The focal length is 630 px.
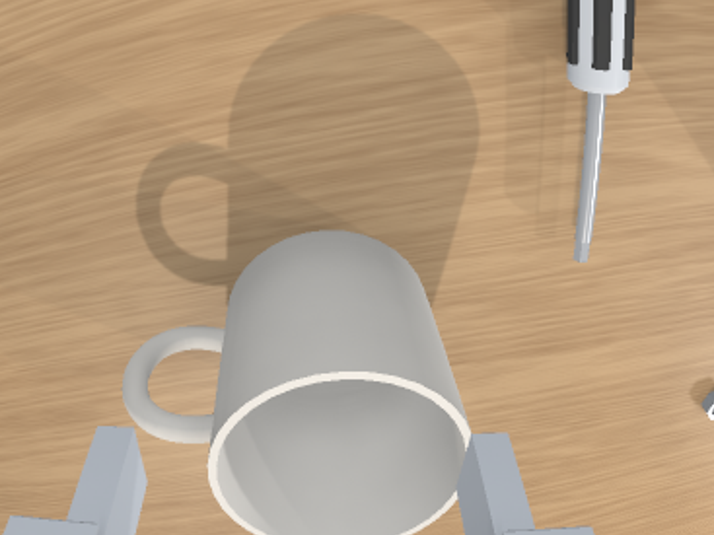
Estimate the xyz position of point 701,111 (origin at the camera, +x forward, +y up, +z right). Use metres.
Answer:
(0.248, 0.073, 0.154)

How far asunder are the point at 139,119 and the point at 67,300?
94 millimetres

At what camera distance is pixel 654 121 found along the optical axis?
0.249 m

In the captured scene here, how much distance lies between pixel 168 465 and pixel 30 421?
0.081 meters

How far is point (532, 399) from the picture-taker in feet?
1.054

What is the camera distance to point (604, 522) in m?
0.389

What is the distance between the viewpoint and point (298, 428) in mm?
278

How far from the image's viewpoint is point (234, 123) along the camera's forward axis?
0.770 ft

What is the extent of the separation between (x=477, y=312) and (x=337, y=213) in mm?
83

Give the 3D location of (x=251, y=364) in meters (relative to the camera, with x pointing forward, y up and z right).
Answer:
(0.199, -0.031, -0.034)

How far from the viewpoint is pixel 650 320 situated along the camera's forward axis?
0.991 ft

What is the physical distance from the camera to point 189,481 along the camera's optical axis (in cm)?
33.0

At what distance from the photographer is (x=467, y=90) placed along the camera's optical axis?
23.7cm
